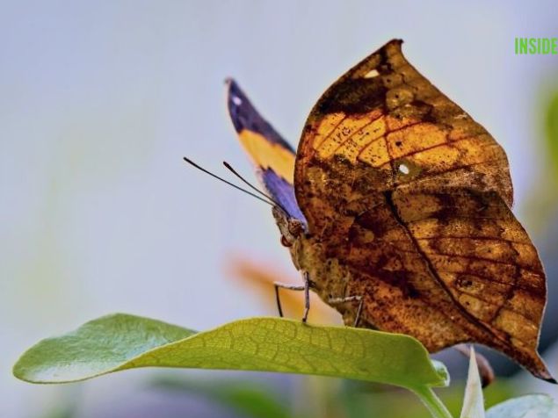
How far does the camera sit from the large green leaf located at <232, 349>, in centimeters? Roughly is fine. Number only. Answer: 19
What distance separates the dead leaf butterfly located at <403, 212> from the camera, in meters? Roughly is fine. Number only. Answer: 0.22
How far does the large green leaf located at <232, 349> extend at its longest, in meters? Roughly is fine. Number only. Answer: 0.06
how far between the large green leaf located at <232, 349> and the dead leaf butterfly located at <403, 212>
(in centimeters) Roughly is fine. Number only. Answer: 5
